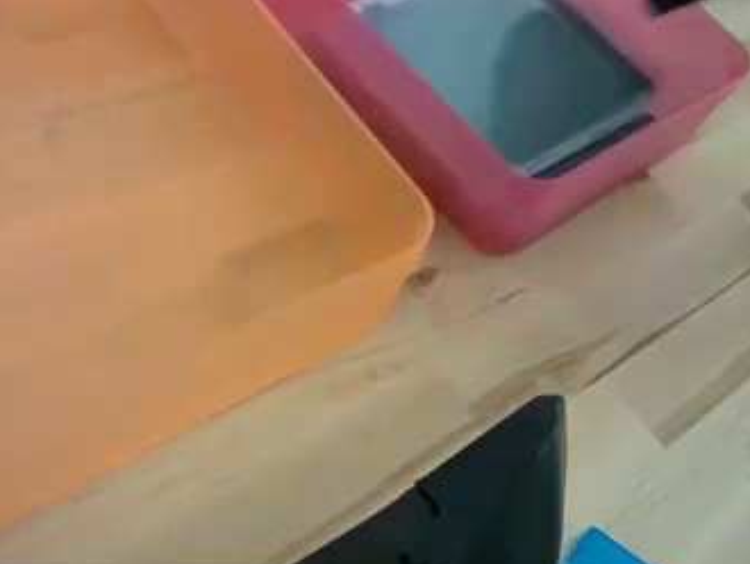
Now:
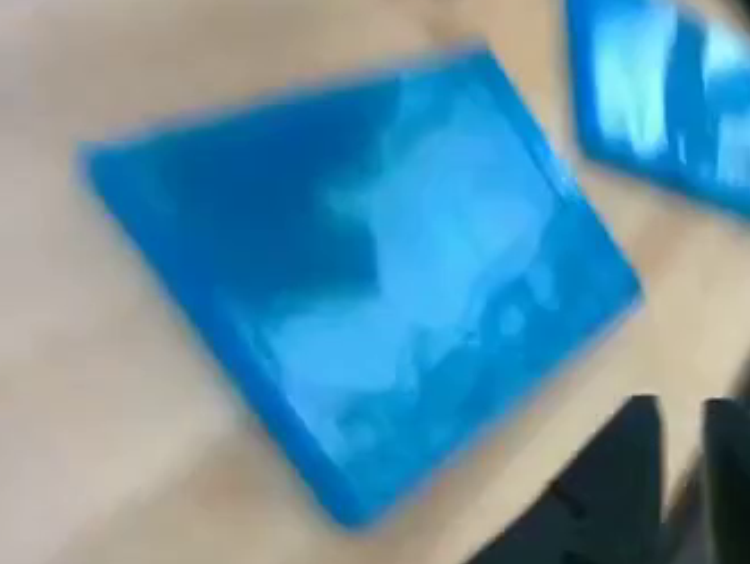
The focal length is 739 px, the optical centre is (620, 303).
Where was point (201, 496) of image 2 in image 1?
out of view
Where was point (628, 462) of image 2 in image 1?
on the gripper
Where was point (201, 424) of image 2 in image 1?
out of view
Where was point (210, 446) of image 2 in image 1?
out of view
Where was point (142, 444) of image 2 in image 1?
out of view
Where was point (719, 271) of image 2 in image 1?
out of view
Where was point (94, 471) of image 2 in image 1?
out of view
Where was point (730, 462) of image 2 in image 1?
on the gripper
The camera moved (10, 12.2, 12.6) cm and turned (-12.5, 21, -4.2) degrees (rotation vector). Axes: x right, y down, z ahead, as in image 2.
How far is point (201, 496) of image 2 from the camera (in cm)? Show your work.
Match in image 1: out of view, so can't triangulate
Estimated depth ≈ 23.8 cm
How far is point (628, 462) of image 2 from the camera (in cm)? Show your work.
Match in image 1: it moves with the camera, so can't triangulate
Estimated depth ≈ 8.2 cm
